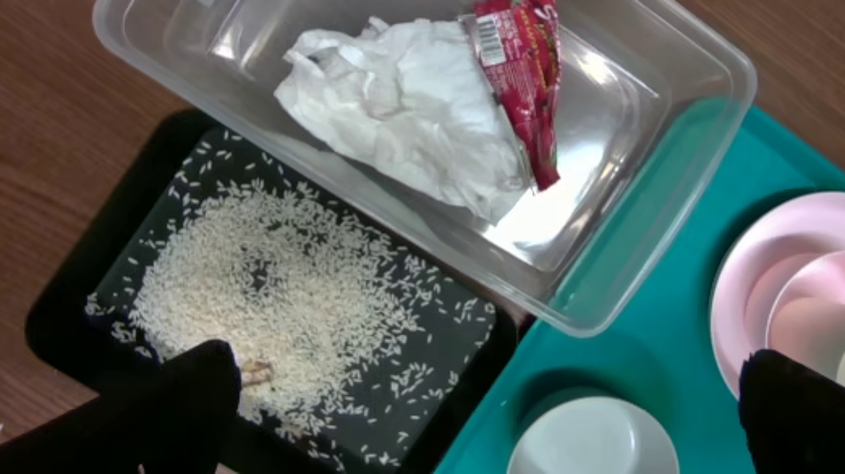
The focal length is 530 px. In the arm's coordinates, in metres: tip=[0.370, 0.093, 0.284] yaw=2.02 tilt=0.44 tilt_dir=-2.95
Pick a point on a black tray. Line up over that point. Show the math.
Black tray: at (72, 342)
Going straight down, the gripper lands at: (445, 217)
Offset right in the image ≈ -0.255 m
Offset up in the image ≈ -0.086 m
Image right, in the arm's axes = (cos(yaw), sin(yaw)) = (cos(2.02), sin(2.02)) = (-0.434, 0.901)
Image up, in the arm's axes = (-sin(yaw), cos(yaw)) = (-0.901, -0.434)
Move = offset right × image right + offset up × image up = -0.255 × (-0.434, 0.901) + (-0.086) × (-0.901, -0.434) = (0.188, -0.192) m
New position = tip + move = (0.370, 0.093) + (0.188, -0.192) = (0.558, -0.099) m
Length of the move = √(0.188² + (-0.192)²) = 0.269 m
Lined up already (within 0.02 m)? 0.269 ≥ 0.02, so no
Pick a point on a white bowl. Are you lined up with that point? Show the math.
White bowl: at (596, 435)
Going straight down, the gripper lands at: (445, 217)
Offset right in the image ≈ 0.114 m
Offset up in the image ≈ -0.166 m
Image right, in the arm's axes = (cos(yaw), sin(yaw)) = (cos(2.02), sin(2.02)) = (-0.434, 0.901)
Image up, in the arm's axes = (-sin(yaw), cos(yaw)) = (-0.901, -0.434)
Move = offset right × image right + offset up × image up = 0.114 × (-0.434, 0.901) + (-0.166) × (-0.901, -0.434) = (0.100, 0.175) m
New position = tip + move = (0.370, 0.093) + (0.100, 0.175) = (0.470, 0.268) m
Length of the move = √(0.100² + 0.175²) = 0.202 m
Lined up (within 0.02 m)? 0.202 ≥ 0.02, so no
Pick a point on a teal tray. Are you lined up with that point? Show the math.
Teal tray: at (646, 361)
Going straight down, the gripper lands at: (445, 217)
Offset right in the image ≈ 0.154 m
Offset up in the image ≈ -0.112 m
Image right, in the arm's axes = (cos(yaw), sin(yaw)) = (cos(2.02), sin(2.02)) = (-0.434, 0.901)
Image up, in the arm's axes = (-sin(yaw), cos(yaw)) = (-0.901, -0.434)
Move = offset right × image right + offset up × image up = 0.154 × (-0.434, 0.901) + (-0.112) × (-0.901, -0.434) = (0.034, 0.187) m
New position = tip + move = (0.370, 0.093) + (0.034, 0.187) = (0.404, 0.280) m
Length of the move = √(0.034² + 0.187²) = 0.190 m
Lined up (within 0.02 m)? 0.190 ≥ 0.02, so no
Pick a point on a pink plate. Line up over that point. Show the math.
Pink plate: at (826, 222)
Going straight down, the gripper lands at: (445, 217)
Offset right in the image ≈ 0.288 m
Offset up in the image ≈ -0.003 m
Image right, in the arm's axes = (cos(yaw), sin(yaw)) = (cos(2.02), sin(2.02)) = (-0.434, 0.901)
Image up, in the arm's axes = (-sin(yaw), cos(yaw)) = (-0.901, -0.434)
Move = offset right × image right + offset up × image up = 0.288 × (-0.434, 0.901) + (-0.003) × (-0.901, -0.434) = (-0.122, 0.261) m
New position = tip + move = (0.370, 0.093) + (-0.122, 0.261) = (0.248, 0.354) m
Length of the move = √((-0.122)² + 0.261²) = 0.288 m
Lined up already (within 0.02 m)? 0.288 ≥ 0.02, so no
